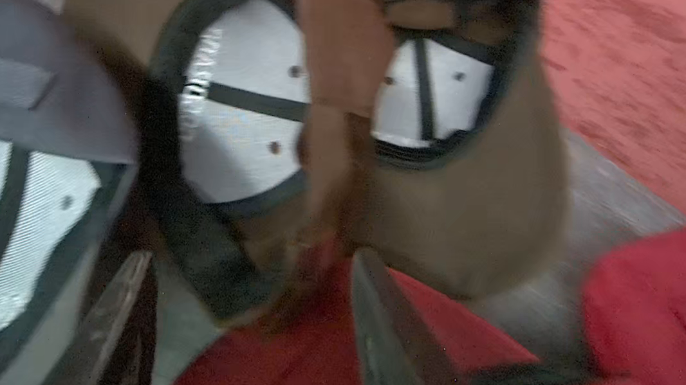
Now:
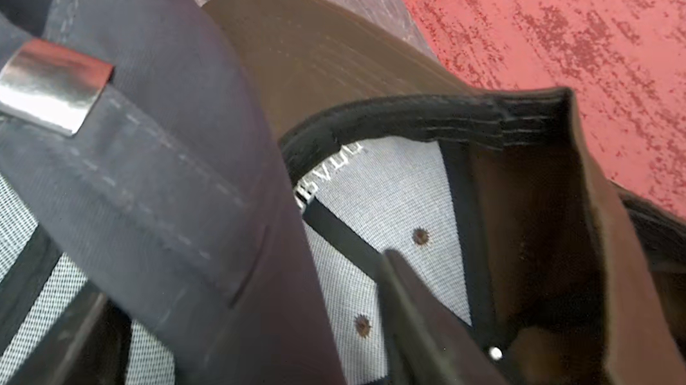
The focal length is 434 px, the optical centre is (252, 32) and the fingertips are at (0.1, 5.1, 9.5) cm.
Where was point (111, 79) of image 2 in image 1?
out of view
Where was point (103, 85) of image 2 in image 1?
out of view
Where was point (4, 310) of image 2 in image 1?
[2, 223]
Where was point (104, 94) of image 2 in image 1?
out of view
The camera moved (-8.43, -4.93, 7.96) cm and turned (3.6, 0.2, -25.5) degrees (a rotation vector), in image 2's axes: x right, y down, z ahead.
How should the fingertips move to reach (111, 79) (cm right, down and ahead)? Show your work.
Same point in image 1: out of view, so can't triangulate
Depth ≈ 8.2 cm
Right of the camera = (x - centre x) · depth / focal length = (111 - 252) · 8.2 / 434 = -2.7 cm
Down from the camera = (y - centre y) · depth / focal length = (79 - 32) · 8.2 / 434 = 0.9 cm
Offset = (right, down, depth) - fingertips = (-2.7, 0.9, 8.2) - (0.1, 5.1, 9.5) = (-2.8, -4.2, -1.3) cm
If I closed now, would that point be between the fingertips? no
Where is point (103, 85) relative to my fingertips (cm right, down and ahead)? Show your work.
Same point in image 1: out of view, so can't triangulate
Depth ≈ 7.7 cm
Right of the camera = (x - centre x) · depth / focal length = (103 - 252) · 7.7 / 434 = -2.6 cm
Down from the camera = (y - centre y) · depth / focal length = (85 - 32) · 7.7 / 434 = 0.9 cm
Offset = (right, down, depth) - fingertips = (-2.6, 0.9, 7.7) - (0.1, 5.1, 9.5) = (-2.7, -4.2, -1.8) cm
If I closed now, would that point be between the fingertips? no
